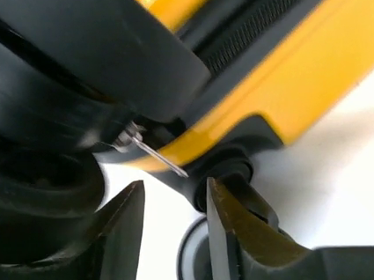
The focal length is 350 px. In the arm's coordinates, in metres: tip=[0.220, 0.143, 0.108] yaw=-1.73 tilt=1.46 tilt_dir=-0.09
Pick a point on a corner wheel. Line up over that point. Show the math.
Corner wheel: at (194, 269)
Where the gripper would land: (261, 241)
Error right in the picture ≈ -0.020 m
Error up in the picture ≈ -0.022 m
Picture right, in the arm's axes = (cos(yaw), sin(yaw)) = (cos(-1.73), sin(-1.73)) = (-0.159, -0.987)
Picture up, in the arm's axes = (-sin(yaw), cos(yaw)) = (0.987, -0.159)
Move = error right * picture right + error up * picture up = -0.020 * (-0.159, -0.987) + (-0.022) * (0.987, -0.159) = (-0.019, 0.023) m
Target = tip + move = (0.220, 0.143) + (-0.019, 0.023) = (0.201, 0.166) m
Distance to move = sqrt((-0.019)^2 + 0.023^2) = 0.030 m
Already lined up (within 0.02 m)? 0.030 >= 0.02, so no
